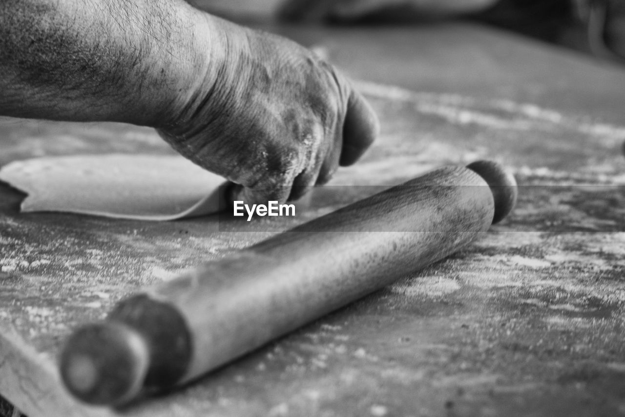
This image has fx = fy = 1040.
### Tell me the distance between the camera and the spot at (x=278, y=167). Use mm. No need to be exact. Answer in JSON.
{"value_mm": 727}

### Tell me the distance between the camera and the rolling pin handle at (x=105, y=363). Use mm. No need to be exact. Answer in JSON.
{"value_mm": 499}

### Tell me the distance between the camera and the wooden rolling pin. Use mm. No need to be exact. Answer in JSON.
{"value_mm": 559}

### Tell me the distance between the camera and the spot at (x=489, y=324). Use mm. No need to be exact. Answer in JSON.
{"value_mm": 607}

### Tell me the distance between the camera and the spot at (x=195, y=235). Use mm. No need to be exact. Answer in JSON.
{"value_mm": 714}

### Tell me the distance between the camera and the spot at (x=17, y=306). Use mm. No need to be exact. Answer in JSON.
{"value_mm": 599}

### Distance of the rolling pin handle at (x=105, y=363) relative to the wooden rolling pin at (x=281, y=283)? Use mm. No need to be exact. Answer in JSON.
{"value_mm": 108}

